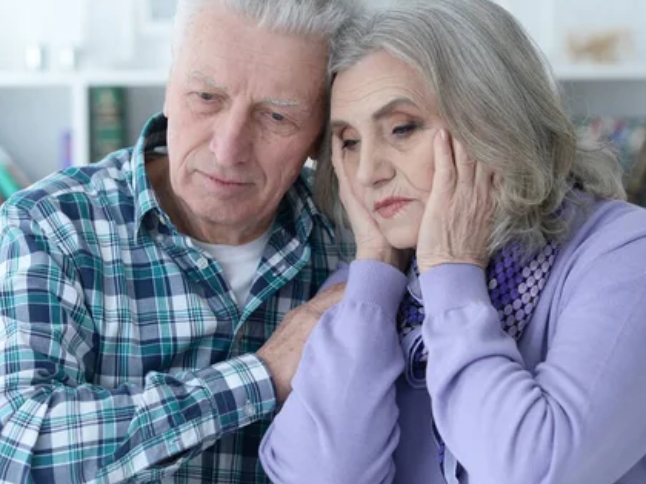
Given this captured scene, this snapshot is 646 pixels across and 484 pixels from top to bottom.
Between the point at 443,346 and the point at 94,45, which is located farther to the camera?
the point at 94,45

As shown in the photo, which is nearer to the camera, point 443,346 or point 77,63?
point 443,346

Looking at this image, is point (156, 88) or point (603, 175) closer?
point (603, 175)

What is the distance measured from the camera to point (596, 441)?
3.92ft

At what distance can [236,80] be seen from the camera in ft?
5.13

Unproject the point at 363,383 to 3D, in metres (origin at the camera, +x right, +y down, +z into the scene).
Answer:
(0.05, 0.17, 1.37)

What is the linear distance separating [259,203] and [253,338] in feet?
0.65

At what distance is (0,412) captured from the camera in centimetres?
135

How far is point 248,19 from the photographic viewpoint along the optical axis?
157cm

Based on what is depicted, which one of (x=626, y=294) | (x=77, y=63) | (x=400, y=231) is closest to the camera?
(x=626, y=294)

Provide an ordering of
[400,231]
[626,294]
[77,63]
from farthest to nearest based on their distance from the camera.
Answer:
[77,63]
[400,231]
[626,294]

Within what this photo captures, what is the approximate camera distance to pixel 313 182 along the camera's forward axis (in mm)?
1784

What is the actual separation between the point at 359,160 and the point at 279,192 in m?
0.18

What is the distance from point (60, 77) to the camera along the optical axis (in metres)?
3.25

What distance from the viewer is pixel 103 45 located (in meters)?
3.48

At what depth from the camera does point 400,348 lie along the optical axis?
1.43 m

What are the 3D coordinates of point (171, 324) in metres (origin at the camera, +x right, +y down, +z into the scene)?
(-0.21, 0.12, 1.59)

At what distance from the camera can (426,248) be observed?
1.41 meters

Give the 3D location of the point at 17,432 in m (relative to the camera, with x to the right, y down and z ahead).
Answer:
(-0.36, 0.22, 1.33)

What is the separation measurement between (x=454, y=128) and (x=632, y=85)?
2.32 meters

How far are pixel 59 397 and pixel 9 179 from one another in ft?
6.83

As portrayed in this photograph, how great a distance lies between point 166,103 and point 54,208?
24cm

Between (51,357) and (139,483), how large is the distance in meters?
0.20
